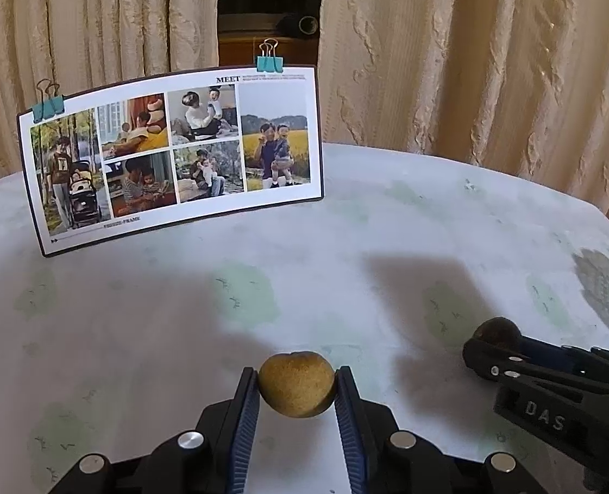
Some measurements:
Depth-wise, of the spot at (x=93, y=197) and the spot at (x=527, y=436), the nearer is the spot at (x=527, y=436).
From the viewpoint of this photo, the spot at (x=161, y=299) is 0.226 m away.
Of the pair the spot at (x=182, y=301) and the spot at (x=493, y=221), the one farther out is the spot at (x=493, y=221).
